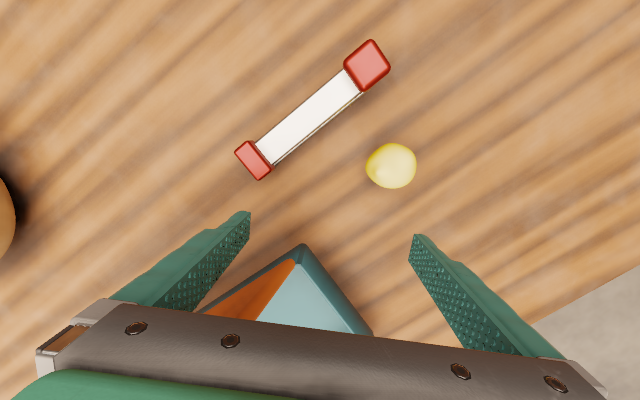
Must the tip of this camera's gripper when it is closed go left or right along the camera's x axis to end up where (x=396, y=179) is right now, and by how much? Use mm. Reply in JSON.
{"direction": "right", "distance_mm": 57}

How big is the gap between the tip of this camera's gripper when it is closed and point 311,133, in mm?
93

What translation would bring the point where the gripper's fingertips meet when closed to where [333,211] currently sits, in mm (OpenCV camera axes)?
(6, -17, 61)

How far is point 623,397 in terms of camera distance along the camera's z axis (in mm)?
1252

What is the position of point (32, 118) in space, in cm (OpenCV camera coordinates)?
(-28.3, -8.0, 25.4)

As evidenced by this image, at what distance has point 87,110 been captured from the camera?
0.25m

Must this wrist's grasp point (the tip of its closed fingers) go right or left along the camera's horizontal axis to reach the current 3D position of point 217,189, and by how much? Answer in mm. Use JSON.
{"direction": "left", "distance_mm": 114}

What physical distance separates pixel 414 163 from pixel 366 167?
42 millimetres

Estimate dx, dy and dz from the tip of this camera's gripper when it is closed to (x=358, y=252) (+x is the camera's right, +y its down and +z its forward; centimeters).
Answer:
(3.3, 2.7, 7.1)

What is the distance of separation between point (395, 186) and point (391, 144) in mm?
37

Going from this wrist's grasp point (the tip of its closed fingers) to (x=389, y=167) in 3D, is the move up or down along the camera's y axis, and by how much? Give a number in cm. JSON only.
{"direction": "up", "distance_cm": 5.7}

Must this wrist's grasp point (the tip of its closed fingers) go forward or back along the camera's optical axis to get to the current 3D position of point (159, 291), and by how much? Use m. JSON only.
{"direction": "back", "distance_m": 0.109}

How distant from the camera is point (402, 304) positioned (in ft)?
0.95

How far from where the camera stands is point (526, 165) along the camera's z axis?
0.820ft

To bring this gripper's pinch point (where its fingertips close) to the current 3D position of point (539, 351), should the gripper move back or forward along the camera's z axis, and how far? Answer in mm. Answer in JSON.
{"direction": "back", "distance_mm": 116}

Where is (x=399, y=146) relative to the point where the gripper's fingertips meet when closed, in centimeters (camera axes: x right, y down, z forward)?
(5.9, -7.4, 1.1)

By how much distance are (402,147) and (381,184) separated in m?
0.04

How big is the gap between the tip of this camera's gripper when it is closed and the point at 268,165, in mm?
82

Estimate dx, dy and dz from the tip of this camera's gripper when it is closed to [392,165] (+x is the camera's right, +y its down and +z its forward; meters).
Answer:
(0.052, -0.058, 0.009)

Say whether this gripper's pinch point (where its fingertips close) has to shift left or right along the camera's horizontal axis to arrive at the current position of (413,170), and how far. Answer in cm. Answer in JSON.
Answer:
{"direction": "right", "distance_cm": 7.1}
